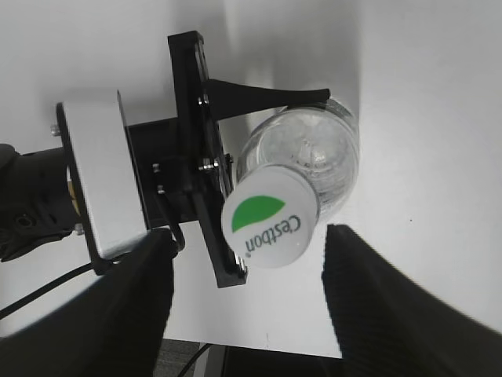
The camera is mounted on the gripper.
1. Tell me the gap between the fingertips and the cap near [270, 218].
0.014 m
